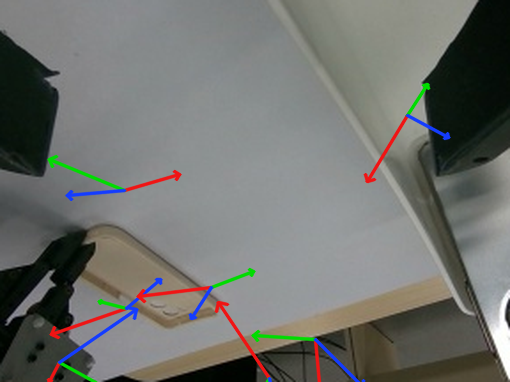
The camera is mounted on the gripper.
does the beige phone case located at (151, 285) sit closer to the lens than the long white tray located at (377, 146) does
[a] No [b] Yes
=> [a]
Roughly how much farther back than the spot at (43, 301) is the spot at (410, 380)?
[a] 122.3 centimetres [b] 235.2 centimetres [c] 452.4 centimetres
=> [a]
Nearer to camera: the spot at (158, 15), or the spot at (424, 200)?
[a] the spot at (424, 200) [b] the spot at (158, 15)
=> [b]
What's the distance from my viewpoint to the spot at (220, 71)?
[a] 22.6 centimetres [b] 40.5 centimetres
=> [a]
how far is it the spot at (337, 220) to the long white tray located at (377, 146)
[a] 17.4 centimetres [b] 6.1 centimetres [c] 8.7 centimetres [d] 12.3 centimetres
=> [a]
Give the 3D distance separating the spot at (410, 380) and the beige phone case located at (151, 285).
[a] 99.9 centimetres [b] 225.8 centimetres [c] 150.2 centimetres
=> [c]
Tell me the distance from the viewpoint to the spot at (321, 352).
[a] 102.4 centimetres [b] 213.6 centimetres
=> [b]
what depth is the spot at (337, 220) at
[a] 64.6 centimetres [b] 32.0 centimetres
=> [b]
